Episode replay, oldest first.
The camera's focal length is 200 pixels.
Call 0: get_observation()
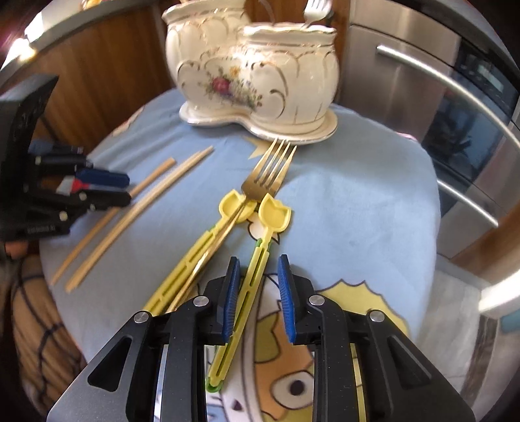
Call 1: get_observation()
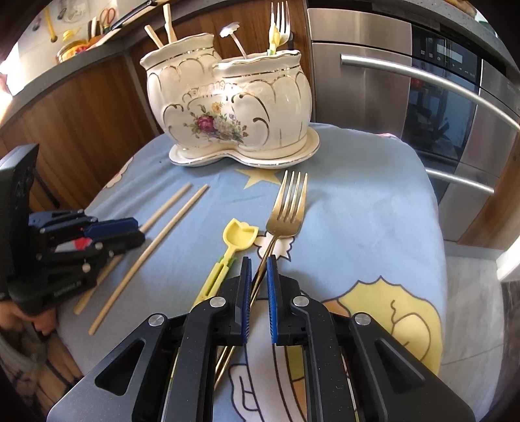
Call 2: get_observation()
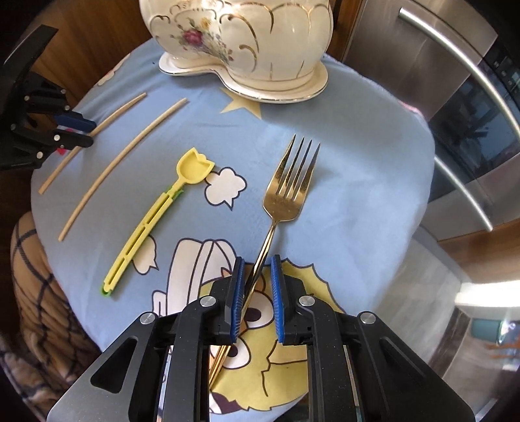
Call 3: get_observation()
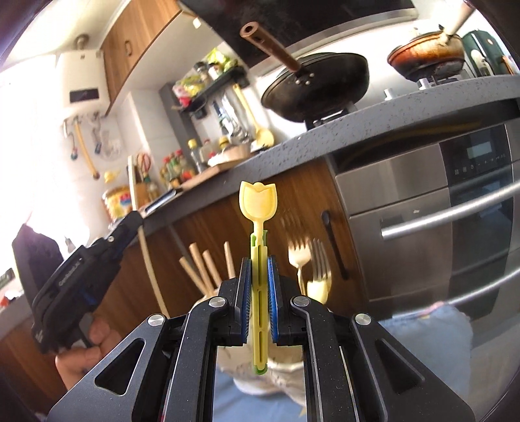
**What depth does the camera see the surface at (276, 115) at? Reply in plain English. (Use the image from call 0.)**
I'd estimate 15.1 cm.

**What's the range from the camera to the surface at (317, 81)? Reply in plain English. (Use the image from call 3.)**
37.8 cm.

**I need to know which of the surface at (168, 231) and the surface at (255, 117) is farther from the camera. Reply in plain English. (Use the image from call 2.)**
The surface at (255, 117) is the more distant one.

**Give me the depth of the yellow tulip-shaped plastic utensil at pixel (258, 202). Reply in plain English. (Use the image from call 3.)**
Its depth is about 12.5 cm.

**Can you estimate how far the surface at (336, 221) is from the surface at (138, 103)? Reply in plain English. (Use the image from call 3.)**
They're about 117.1 cm apart.

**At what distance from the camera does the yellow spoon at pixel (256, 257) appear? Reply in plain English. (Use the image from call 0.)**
Somewhere near 12.8 cm.

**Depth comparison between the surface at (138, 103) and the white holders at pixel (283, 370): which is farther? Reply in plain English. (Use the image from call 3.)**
I think the surface at (138, 103).

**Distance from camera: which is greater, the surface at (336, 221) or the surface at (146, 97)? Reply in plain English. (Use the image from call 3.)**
The farther one is the surface at (146, 97).

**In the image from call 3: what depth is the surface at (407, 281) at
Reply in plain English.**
Close to 31.5 cm.

